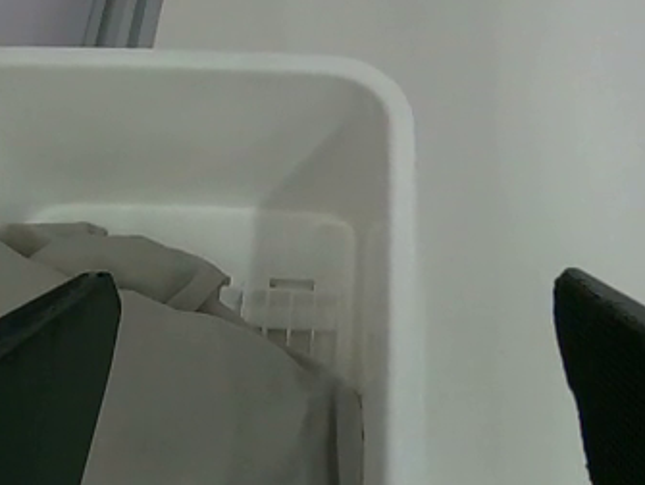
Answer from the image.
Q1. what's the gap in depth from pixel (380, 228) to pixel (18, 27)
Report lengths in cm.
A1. Just about 15.9 cm.

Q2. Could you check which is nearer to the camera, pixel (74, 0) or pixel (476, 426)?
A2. Looks like pixel (476, 426).

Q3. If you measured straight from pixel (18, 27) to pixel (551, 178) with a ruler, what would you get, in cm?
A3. 39.4 cm

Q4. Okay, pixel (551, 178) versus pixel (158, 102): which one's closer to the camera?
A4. Closer: pixel (158, 102)

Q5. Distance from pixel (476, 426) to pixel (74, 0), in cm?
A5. approx 45.7 cm

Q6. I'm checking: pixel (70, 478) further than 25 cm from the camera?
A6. no

